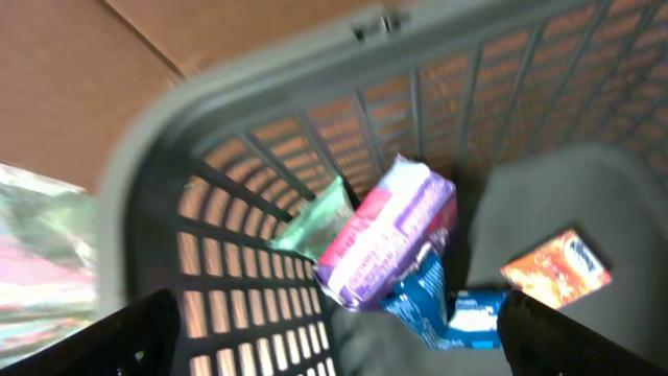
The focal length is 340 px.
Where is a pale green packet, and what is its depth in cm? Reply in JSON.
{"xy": [311, 231], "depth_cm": 30.0}
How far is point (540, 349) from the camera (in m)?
0.078
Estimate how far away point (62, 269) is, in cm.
44.8
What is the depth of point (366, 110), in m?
0.217
